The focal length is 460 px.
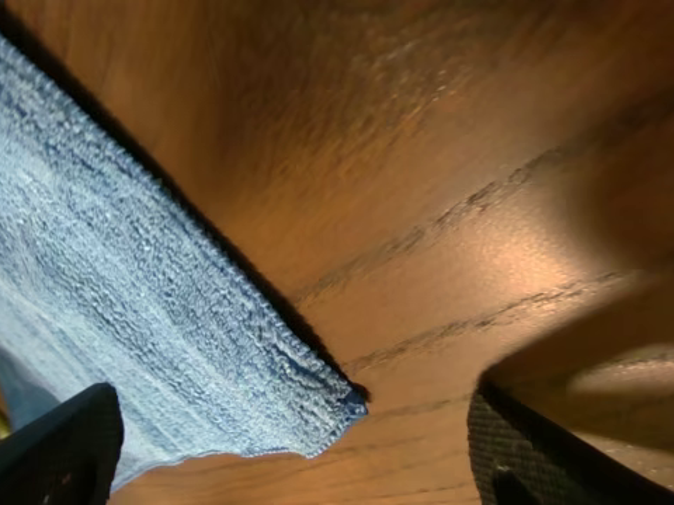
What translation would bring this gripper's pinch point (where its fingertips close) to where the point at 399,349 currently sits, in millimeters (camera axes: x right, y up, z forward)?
(23, 14, 5)

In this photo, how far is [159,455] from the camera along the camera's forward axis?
0.234 metres

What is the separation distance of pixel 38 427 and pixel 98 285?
93 mm

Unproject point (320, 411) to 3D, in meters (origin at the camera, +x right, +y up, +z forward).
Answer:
(-0.004, -0.040, 0.115)

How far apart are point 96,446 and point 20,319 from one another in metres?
0.190

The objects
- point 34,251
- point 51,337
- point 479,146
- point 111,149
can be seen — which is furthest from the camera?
point 51,337

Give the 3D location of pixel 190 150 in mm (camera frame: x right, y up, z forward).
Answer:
(-32, 22, 95)

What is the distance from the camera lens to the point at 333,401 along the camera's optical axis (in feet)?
0.373

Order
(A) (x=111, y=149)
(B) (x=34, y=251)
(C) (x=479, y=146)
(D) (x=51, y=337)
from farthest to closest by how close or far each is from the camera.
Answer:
(D) (x=51, y=337), (B) (x=34, y=251), (A) (x=111, y=149), (C) (x=479, y=146)

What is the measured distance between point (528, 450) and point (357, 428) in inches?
2.29

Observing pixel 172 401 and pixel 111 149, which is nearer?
pixel 111 149

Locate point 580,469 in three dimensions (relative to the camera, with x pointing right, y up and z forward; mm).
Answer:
(32, -29, 64)

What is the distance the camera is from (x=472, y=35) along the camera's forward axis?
60mm

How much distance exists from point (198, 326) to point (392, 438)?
2.44 inches

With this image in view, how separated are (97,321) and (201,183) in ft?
0.330

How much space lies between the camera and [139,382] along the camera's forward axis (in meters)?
0.187

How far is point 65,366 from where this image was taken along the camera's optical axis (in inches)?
9.15

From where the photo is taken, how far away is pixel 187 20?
7.7 cm

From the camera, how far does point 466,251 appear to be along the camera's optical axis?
0.078 metres

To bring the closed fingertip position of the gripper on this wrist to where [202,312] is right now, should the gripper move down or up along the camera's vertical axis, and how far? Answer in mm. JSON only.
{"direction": "up", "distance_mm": 18}

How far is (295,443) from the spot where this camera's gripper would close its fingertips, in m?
0.047

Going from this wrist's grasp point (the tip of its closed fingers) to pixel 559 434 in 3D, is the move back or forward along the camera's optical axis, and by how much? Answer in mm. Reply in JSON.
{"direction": "back", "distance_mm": 21}

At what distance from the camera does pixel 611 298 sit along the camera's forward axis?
0.071m

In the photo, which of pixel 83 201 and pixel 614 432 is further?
pixel 83 201

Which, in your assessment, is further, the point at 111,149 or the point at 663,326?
the point at 111,149

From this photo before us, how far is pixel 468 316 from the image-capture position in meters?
0.085

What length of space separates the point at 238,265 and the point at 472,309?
55mm
